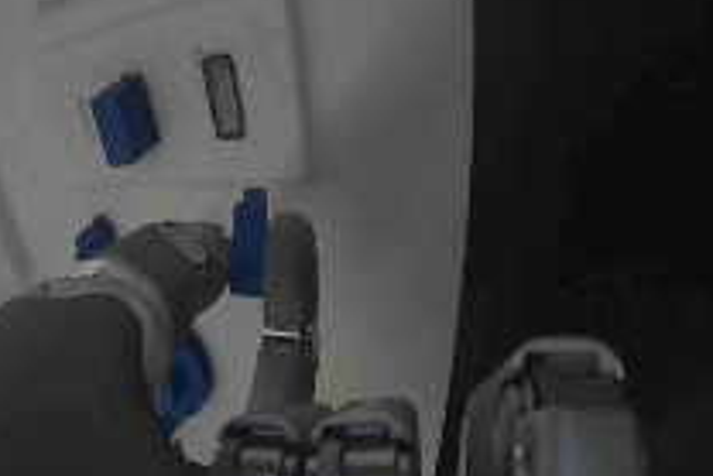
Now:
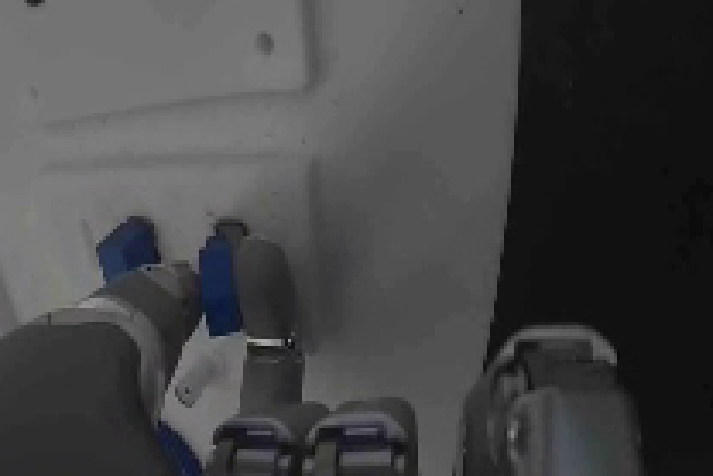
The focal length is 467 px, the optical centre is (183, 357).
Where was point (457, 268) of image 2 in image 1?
[436, 71]
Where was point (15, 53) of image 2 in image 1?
out of view
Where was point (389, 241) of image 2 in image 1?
[368, 53]
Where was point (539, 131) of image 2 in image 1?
out of view
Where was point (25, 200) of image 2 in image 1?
[20, 91]
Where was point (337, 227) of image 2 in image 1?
[319, 48]
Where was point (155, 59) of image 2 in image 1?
out of view
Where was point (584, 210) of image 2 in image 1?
out of view
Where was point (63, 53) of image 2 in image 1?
out of view
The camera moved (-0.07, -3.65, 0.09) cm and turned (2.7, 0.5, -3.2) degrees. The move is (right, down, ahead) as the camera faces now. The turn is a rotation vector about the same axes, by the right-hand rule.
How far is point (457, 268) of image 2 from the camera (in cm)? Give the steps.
In image 1: (436, 71)
Lens distortion: too large to triangulate
Depth ≈ 11.5 cm
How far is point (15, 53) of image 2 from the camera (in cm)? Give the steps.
In image 1: out of view, so can't triangulate
Depth ≈ 14.8 cm
